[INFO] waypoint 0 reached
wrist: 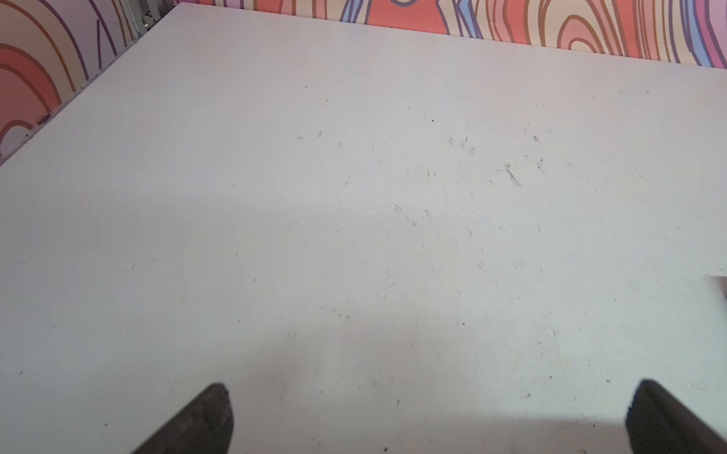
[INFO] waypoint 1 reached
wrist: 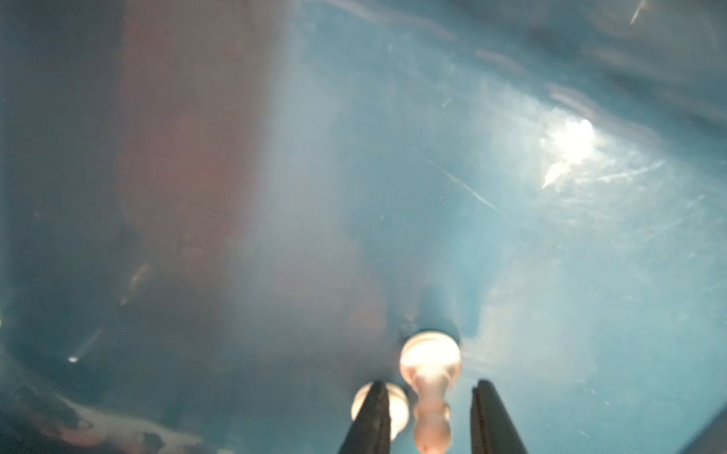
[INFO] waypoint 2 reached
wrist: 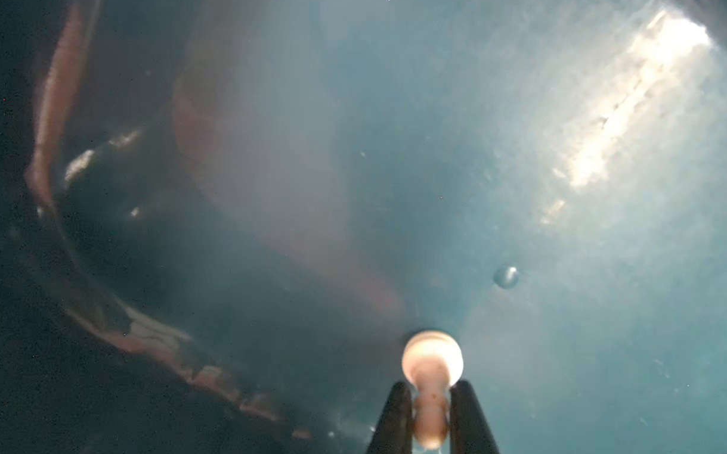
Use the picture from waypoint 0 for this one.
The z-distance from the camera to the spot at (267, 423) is 17 cm.
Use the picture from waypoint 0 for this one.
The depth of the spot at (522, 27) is 42 cm.
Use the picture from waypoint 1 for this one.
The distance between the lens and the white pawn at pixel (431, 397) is 10 cm.
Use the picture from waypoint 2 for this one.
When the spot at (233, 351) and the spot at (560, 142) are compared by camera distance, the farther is the spot at (233, 351).
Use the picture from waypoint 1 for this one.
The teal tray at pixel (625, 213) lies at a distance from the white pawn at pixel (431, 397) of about 6 cm.
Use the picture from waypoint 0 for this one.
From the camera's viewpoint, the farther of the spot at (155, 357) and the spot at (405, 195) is the spot at (405, 195).
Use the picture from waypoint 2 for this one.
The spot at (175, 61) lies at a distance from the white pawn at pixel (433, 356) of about 9 cm.
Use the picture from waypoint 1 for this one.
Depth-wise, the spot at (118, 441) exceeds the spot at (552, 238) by 5 cm.
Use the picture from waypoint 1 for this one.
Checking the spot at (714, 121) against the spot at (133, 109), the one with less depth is the spot at (714, 121).
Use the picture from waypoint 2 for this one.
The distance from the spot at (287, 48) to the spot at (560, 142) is 6 cm.
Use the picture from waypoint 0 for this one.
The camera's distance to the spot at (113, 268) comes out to 22 cm.
